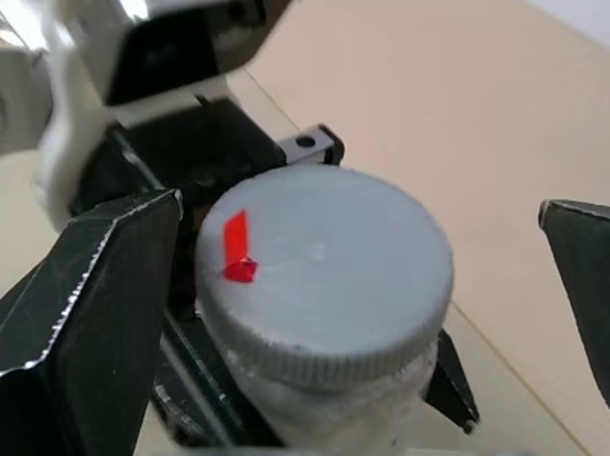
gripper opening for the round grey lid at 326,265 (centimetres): 4.5
